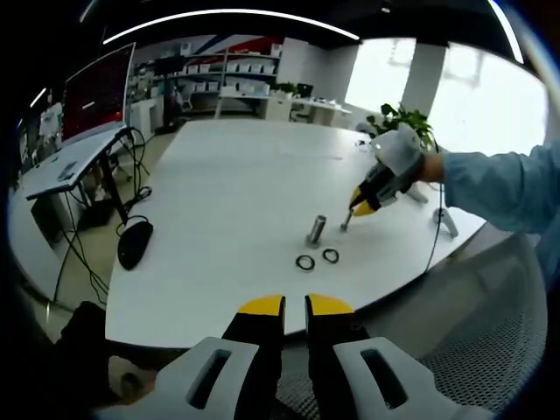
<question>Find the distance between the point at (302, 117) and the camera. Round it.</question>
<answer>about 4.3 meters</answer>
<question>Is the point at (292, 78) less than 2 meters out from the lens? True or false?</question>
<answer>false</answer>
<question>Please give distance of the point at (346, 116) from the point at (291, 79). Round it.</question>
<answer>about 2.6 meters</answer>
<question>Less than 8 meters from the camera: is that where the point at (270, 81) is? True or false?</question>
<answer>true</answer>
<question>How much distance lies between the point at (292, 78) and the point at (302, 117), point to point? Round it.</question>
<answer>about 1.7 meters</answer>
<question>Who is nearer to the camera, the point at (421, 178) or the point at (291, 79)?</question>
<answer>the point at (421, 178)</answer>
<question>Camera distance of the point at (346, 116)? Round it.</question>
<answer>about 3.3 meters</answer>
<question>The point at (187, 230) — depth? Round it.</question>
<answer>about 0.3 meters</answer>
